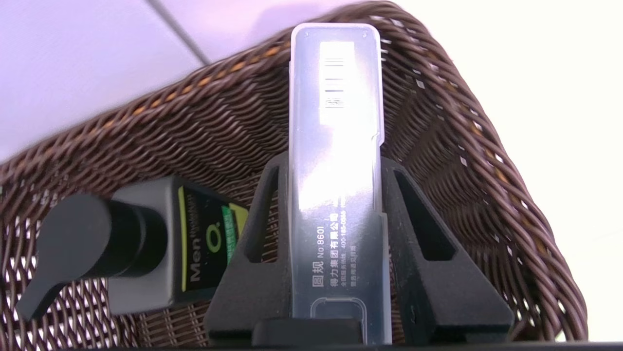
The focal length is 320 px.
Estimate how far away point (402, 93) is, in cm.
18.3
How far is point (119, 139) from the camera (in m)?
0.188
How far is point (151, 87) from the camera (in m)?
0.188
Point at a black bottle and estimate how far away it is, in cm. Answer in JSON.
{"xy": [150, 239], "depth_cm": 13.4}
